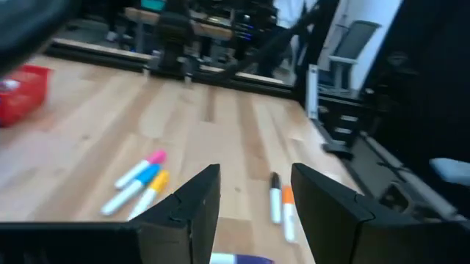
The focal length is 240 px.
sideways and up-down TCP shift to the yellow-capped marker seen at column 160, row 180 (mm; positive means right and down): -102, +94
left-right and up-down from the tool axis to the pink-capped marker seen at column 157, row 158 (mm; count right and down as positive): -118, +85
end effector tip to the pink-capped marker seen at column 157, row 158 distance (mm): 244
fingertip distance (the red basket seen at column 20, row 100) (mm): 390
